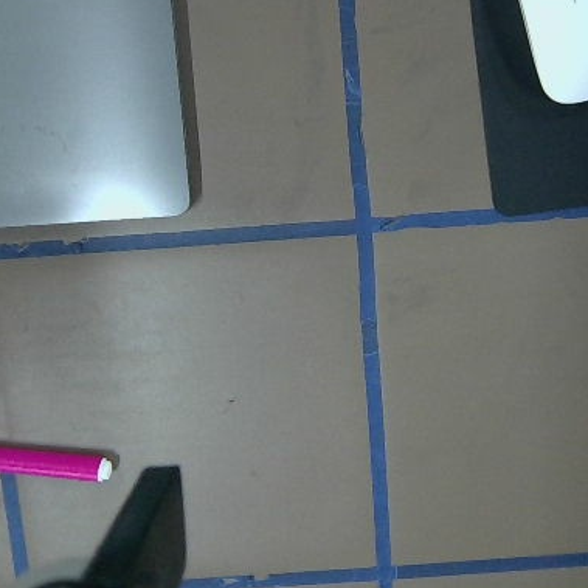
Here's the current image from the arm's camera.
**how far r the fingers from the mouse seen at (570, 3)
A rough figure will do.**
About 13in.

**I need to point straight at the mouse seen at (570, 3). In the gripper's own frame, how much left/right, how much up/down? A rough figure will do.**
Right by 5in; up by 6in.

